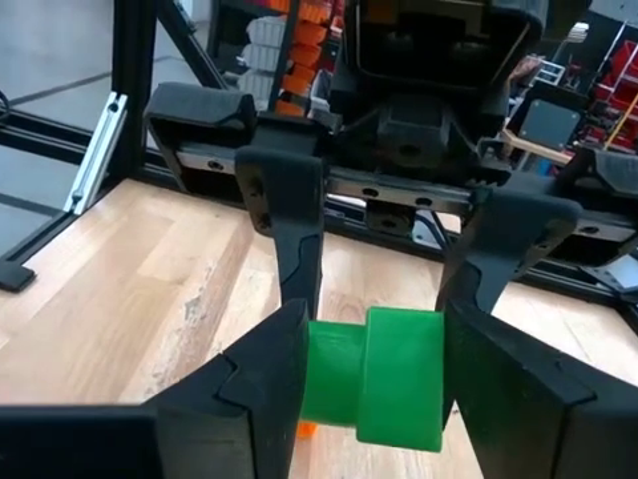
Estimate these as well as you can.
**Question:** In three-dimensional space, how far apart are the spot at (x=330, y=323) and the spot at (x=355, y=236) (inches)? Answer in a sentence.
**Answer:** The 3D distance between the spot at (x=330, y=323) and the spot at (x=355, y=236) comes to 19.0 inches.

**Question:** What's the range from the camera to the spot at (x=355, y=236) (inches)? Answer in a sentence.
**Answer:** The distance between the lens and the spot at (x=355, y=236) is 23.4 inches.

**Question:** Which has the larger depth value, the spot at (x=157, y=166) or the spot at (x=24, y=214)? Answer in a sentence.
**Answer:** Of the pair the spot at (x=157, y=166) and the spot at (x=24, y=214), the one farther out is the spot at (x=24, y=214).

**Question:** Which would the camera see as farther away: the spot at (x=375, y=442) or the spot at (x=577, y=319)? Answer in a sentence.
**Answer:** Looking at the spot at (x=375, y=442) and the spot at (x=577, y=319), the one further back is the spot at (x=577, y=319).

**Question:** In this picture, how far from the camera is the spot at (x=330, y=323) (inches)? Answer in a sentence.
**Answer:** The distance between the lens and the spot at (x=330, y=323) is 4.5 inches.

